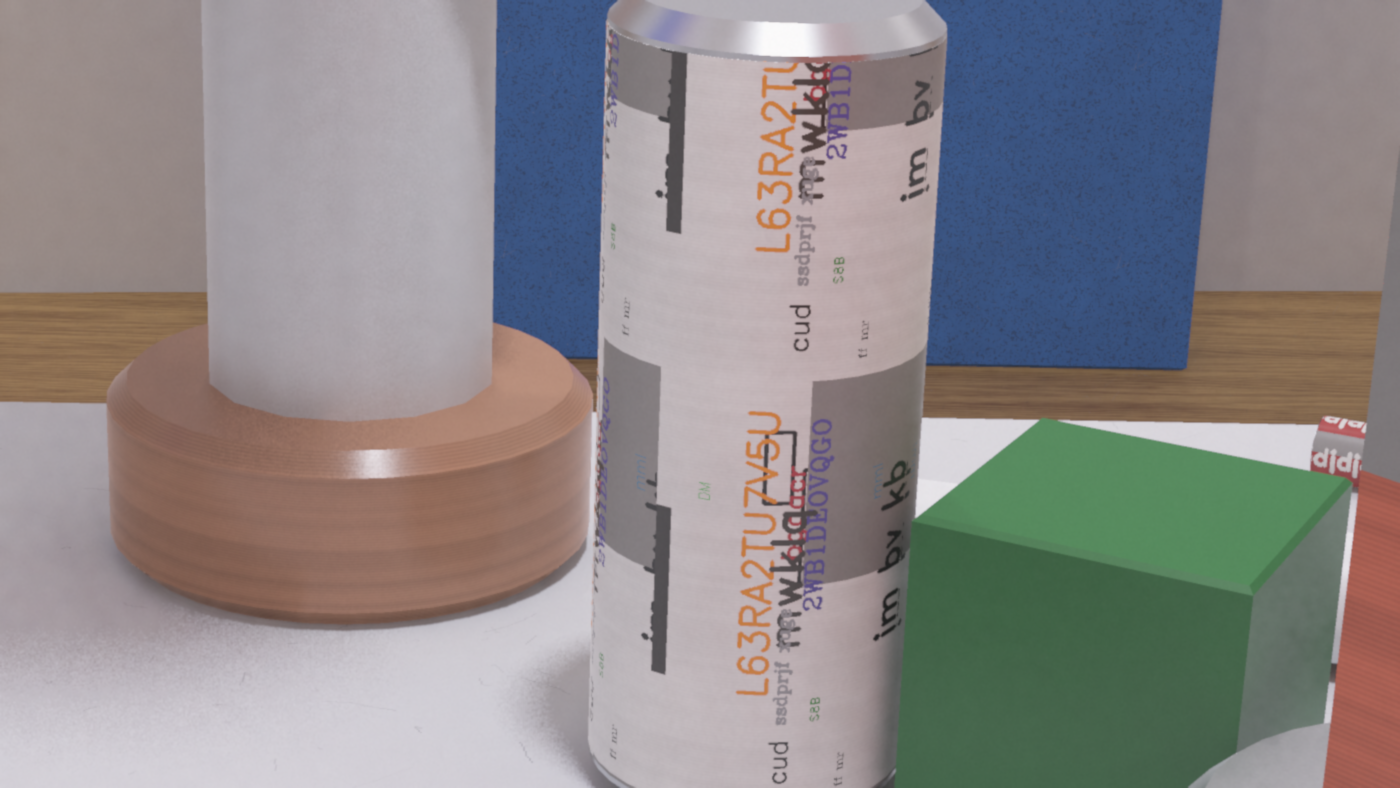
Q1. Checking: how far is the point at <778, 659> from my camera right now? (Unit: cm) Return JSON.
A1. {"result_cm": 45.4}

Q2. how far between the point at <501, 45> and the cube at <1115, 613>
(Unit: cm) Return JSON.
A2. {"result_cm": 214.3}

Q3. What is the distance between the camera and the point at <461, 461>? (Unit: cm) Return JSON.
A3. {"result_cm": 53.4}

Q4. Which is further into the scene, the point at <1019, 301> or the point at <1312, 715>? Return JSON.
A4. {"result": "point at <1019, 301>"}

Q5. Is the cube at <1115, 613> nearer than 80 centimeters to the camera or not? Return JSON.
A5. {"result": true}

